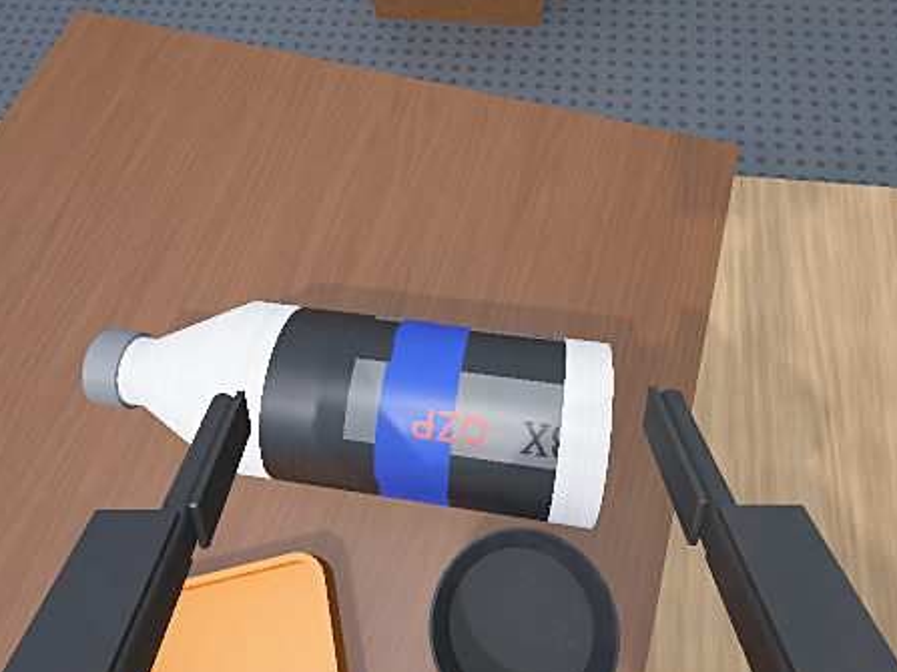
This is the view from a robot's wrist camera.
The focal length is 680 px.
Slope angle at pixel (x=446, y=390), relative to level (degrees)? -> 0°
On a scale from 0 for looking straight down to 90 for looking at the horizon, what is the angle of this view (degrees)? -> 20°
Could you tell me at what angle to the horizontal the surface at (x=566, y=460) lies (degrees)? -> 30°
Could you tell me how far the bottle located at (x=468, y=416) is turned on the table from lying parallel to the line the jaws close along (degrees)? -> 9°
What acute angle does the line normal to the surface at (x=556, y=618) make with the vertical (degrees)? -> 0°
